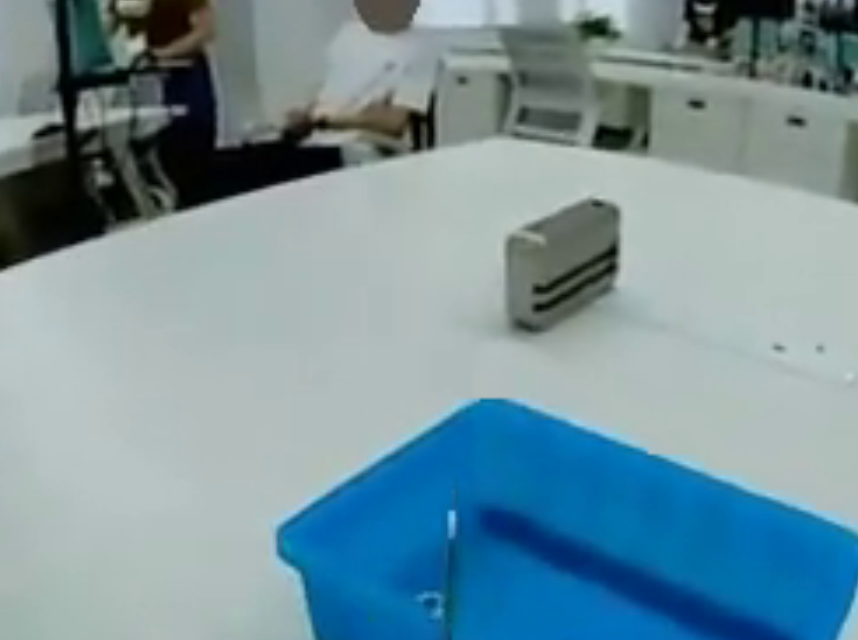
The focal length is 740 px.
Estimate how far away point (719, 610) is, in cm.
26.1
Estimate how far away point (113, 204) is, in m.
2.052
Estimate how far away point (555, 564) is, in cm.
29.3
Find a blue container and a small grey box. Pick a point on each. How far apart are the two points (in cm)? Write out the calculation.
Blue container: at (653, 613), depth ≈ 26.7 cm
Small grey box: at (558, 264), depth ≈ 48.9 cm
Offset across the image ≈ 17.1 cm
Depth offset = 48.9 − 26.7 = 22.2 cm
Straight-line distance = √(offset across the image² + depth offset²) = √(17.1² + 22.2²) = 28.0 cm
